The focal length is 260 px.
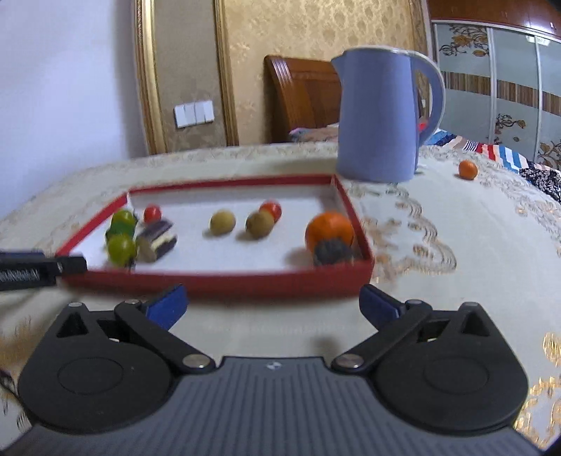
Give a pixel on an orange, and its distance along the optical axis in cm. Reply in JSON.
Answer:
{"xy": [329, 229], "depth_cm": 22.0}

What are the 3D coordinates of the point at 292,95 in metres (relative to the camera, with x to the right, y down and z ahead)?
(0.100, -0.629, 1.200)

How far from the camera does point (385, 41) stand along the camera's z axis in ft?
5.492

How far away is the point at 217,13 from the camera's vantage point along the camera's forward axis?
0.865m

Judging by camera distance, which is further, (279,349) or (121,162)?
(121,162)

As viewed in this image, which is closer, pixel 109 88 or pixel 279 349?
pixel 279 349

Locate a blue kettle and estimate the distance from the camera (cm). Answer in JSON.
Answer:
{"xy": [382, 116], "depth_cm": 36.7}

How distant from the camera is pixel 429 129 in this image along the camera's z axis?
391 millimetres

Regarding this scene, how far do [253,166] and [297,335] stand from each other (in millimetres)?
407

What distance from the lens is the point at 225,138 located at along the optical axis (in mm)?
1135

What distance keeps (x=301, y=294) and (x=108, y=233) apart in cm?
23.7

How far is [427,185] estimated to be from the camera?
0.385 metres

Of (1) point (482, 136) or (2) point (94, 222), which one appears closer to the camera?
(2) point (94, 222)

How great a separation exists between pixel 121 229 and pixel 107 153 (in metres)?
0.859

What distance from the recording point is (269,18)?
106.7 centimetres

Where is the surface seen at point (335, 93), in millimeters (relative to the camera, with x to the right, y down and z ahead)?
(368, -761, 1390)

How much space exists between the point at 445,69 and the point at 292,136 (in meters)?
2.955

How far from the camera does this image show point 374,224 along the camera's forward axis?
11.36 inches

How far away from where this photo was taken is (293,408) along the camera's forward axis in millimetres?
42
